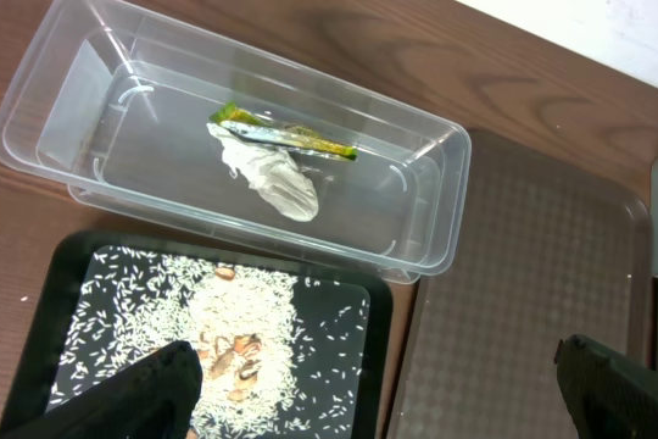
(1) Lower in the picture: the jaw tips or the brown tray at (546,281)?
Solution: the jaw tips
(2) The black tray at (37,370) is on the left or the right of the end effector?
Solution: left
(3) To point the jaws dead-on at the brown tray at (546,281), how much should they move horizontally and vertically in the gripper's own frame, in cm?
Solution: right: 19.9 and down: 19.3
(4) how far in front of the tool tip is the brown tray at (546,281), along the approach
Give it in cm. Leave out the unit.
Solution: 30.9
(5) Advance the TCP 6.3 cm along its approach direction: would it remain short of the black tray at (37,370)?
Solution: yes
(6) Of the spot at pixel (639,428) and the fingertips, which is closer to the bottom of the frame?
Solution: the spot at pixel (639,428)
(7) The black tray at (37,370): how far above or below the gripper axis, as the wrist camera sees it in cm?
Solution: down: 16.2
